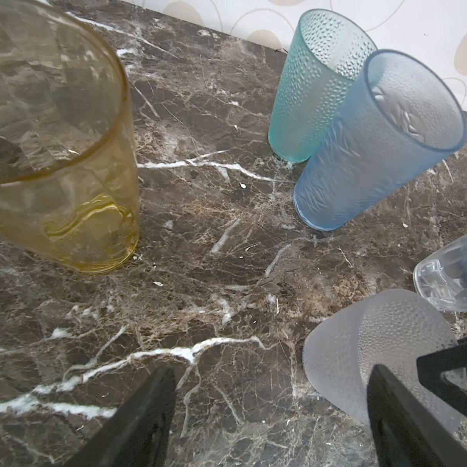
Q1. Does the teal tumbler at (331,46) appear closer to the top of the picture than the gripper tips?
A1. Yes.

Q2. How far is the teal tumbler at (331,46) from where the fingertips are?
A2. It measures 0.274 m.

